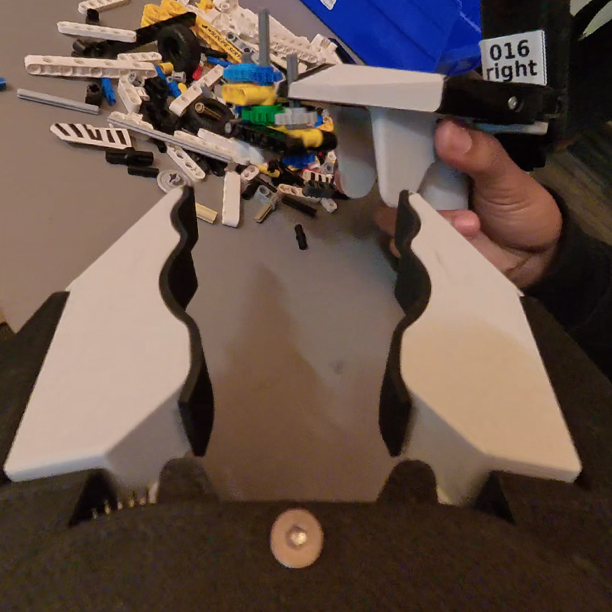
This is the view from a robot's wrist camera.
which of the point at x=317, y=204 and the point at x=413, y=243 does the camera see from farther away point at x=317, y=204
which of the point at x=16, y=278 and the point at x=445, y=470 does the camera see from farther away point at x=16, y=278
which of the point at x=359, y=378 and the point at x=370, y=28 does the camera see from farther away point at x=370, y=28
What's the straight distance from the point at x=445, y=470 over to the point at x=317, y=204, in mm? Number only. 238
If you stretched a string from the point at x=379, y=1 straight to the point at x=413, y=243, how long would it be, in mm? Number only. 395
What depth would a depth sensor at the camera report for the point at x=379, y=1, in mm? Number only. 384
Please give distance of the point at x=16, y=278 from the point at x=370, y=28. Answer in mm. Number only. 393
